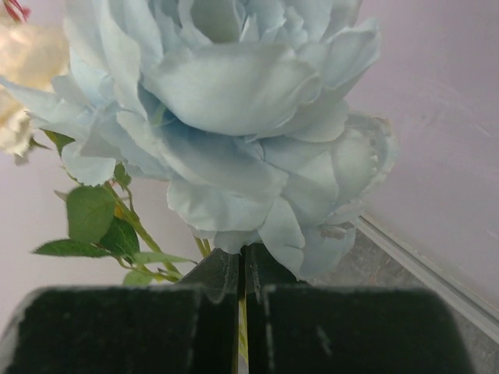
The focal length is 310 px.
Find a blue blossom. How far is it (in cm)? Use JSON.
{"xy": [214, 97], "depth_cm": 6.9}
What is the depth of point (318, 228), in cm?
9.6
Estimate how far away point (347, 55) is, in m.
0.07
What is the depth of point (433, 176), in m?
0.38
